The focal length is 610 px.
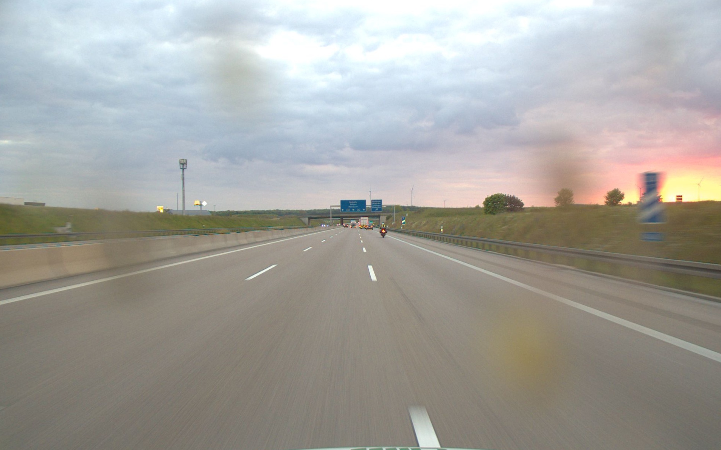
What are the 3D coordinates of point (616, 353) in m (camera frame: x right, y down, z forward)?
(3.11, 1.49, 7.39)

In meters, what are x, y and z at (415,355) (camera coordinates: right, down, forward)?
(0.65, 1.47, 7.21)

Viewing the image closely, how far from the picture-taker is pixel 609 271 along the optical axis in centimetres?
1985

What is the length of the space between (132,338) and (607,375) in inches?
231

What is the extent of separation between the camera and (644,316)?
34.4ft

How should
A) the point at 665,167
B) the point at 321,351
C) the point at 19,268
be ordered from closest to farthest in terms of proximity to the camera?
the point at 321,351
the point at 19,268
the point at 665,167

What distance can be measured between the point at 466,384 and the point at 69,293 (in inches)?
407

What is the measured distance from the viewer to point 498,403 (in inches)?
208

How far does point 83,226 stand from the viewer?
68.5 meters

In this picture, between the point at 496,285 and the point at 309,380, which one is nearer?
the point at 309,380

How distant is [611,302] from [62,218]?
215 feet

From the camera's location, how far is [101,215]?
7893 cm

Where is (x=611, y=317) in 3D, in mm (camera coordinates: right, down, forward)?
(4248, 1504, 10308)

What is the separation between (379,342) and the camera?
790 cm

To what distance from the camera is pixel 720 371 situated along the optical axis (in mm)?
6504

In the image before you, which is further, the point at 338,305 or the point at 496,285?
the point at 496,285

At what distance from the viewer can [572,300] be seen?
12792 millimetres

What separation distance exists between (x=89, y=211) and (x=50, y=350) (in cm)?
7787

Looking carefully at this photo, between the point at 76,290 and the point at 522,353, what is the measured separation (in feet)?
34.5

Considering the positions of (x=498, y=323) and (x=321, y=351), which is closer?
(x=321, y=351)

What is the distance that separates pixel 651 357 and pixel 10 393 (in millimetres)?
6820

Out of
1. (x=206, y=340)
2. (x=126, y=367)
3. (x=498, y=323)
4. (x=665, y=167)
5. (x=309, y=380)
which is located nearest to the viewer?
(x=309, y=380)

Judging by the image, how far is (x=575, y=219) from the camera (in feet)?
111
